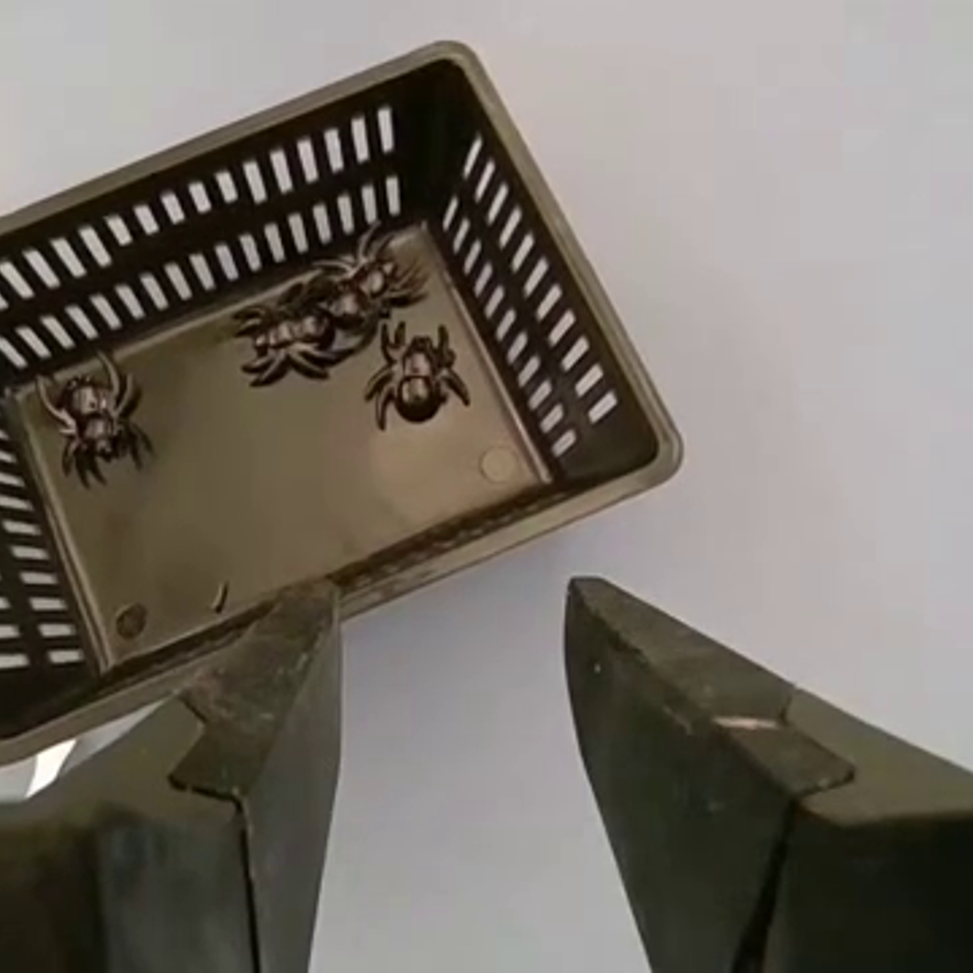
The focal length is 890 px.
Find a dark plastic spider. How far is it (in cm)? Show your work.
Pixel: (417, 379)
Opposite edges: (394, 327), (425, 419)
Apparent size = √((425 - 394)² + (419 - 327)²) = 97 px
True size ≈ 2.7 cm
Distance from the camera = focal length · true size / apparent size = 890 · 2.7 / 97 = 24.8 cm
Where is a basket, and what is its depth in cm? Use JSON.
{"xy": [250, 377], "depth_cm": 24.1}
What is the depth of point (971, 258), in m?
0.242
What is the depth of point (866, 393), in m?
0.235
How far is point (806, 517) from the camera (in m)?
0.229
